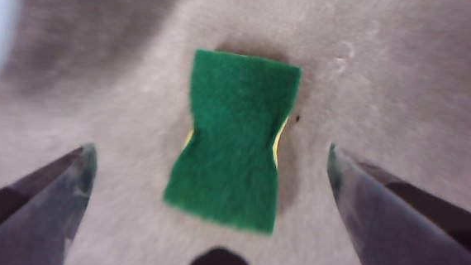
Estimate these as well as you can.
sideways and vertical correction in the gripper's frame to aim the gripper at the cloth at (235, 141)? 0.6 inches to the right / 1.7 inches down.
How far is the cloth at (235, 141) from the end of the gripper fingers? ~3.7 inches.
